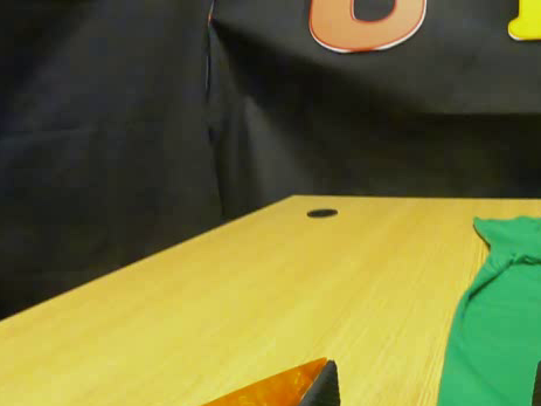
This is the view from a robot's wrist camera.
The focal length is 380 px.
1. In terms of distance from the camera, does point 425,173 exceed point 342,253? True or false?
True
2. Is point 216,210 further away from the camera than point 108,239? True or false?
True
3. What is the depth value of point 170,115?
~82.1 centimetres
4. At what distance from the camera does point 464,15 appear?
~54.4 centimetres
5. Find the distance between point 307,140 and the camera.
~78.7 centimetres
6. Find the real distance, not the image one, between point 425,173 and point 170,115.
~57.7 centimetres
